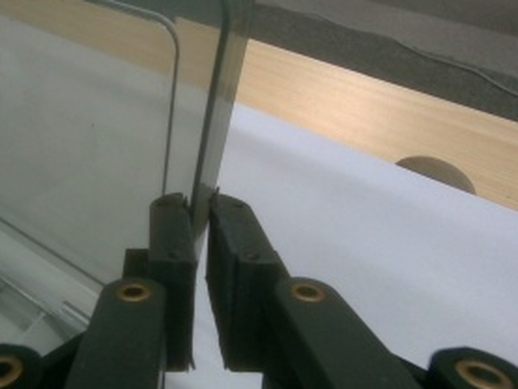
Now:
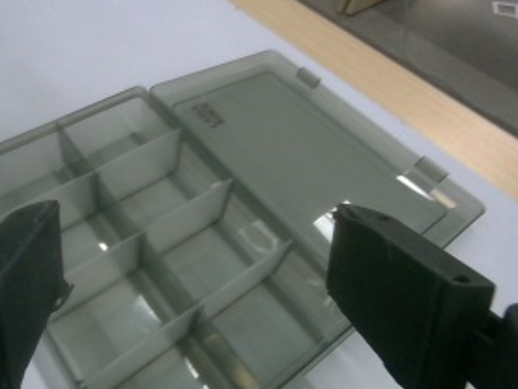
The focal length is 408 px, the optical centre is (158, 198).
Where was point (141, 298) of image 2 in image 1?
out of view
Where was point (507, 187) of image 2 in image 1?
[338, 126]
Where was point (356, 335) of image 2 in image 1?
[182, 388]
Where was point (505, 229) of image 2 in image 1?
[335, 180]
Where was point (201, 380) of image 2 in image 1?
out of view
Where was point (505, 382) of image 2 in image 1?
on the gripper
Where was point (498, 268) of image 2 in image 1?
[334, 232]
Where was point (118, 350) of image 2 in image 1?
out of view
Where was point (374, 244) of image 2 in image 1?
on the gripper
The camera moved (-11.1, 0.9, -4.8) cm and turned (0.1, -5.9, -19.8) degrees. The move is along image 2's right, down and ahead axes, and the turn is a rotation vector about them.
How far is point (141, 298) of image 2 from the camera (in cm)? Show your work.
Same point in image 1: out of view, so can't triangulate
Estimated depth: about 23.2 cm
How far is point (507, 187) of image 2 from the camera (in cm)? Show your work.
Same point in image 1: (338, 126)
Lens distortion: small
Corrected for the turn = (338, 126) rotated by (-0.1, 5.9, 19.8) degrees = (405, 199)
Shift in x = 405 - 507 = -102 px
Pixels from centre = 405 - 158 = 247 px
Depth = (focal length * move right - pixels from centre * move ahead) / shift = (408 * (-11.1) - 247 * (-4.8)) / (-102) = (-4528.8 - (-1185.6)) / (-102) = -3343.2 / (-102) = 32.8 cm
